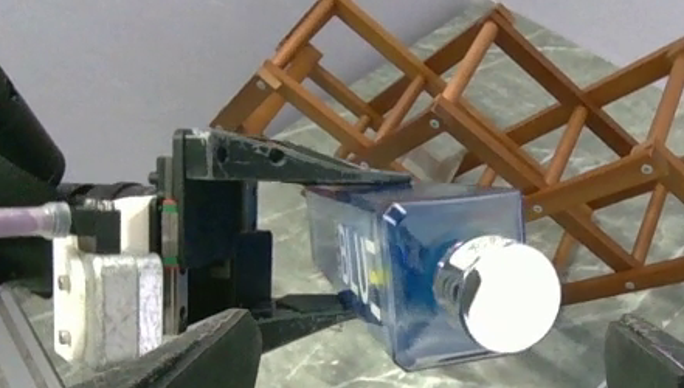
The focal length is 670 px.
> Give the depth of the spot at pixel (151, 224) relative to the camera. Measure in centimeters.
30.4 centimeters
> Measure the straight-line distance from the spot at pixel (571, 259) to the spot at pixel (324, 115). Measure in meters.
0.279 meters
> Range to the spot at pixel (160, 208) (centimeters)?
30.9 centimeters
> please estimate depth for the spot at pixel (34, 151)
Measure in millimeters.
331 millimeters
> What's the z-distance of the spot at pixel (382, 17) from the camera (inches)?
36.1 inches
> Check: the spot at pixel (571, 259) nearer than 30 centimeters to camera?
No
